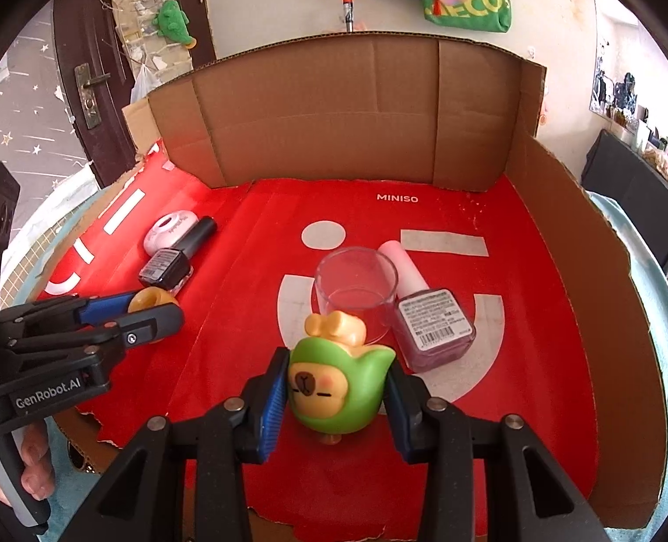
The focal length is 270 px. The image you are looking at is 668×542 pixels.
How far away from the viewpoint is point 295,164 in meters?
0.241

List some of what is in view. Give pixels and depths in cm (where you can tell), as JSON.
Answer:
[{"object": "jar", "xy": [151, 300]}, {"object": "clear glass cup", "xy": [355, 289]}, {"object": "pink nail polish bottle", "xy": [434, 329], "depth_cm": 11.4}]

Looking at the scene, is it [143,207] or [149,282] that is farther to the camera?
[143,207]

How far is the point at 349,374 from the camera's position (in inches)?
3.35

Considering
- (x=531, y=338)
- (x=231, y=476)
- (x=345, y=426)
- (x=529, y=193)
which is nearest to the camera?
(x=231, y=476)

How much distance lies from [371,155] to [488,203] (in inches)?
4.41

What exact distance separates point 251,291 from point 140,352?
0.089 metres

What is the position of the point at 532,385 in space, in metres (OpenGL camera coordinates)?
(0.102, -0.057, -0.100)

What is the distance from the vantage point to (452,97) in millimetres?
162

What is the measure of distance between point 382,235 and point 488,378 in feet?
0.395

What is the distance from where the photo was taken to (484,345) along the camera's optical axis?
4.95 inches

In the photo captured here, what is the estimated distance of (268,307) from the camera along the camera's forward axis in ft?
0.504

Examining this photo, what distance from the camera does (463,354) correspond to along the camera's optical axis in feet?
0.397

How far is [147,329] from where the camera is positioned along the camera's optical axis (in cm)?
11.4

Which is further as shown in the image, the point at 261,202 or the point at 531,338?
the point at 261,202

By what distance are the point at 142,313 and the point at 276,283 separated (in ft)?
0.277

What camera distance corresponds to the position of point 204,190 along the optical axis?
265 millimetres

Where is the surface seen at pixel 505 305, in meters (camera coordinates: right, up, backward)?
(0.105, -0.020, -0.140)
